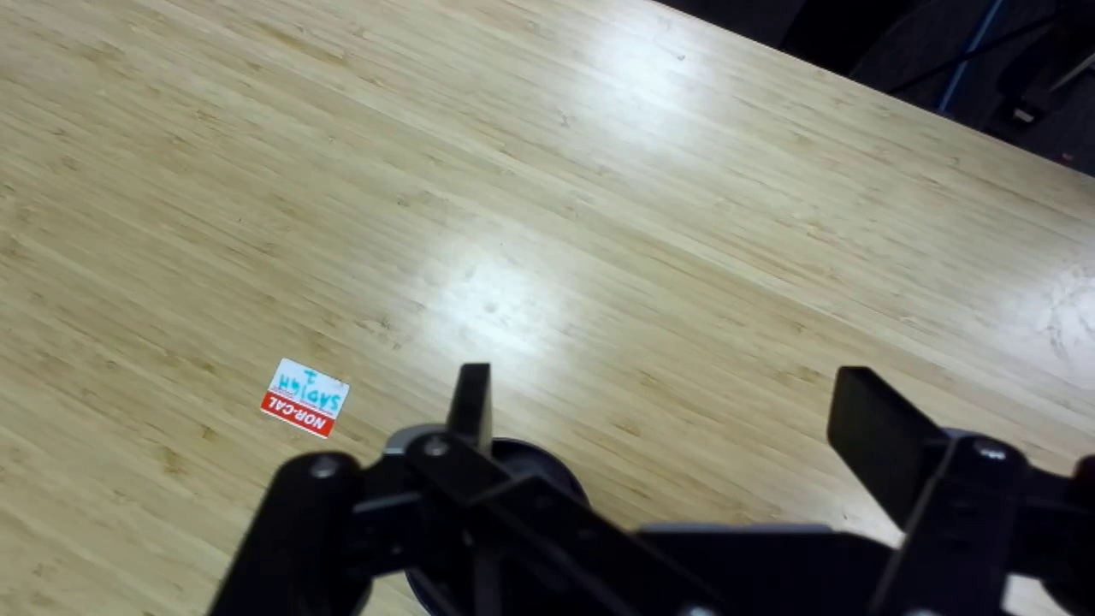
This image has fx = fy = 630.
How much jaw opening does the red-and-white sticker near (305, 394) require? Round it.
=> 0.05 meters
